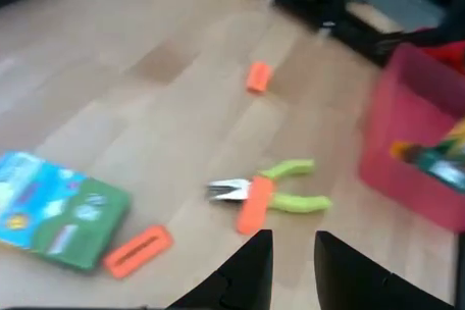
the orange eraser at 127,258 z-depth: 28.3 cm.
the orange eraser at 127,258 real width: 2.3 cm.
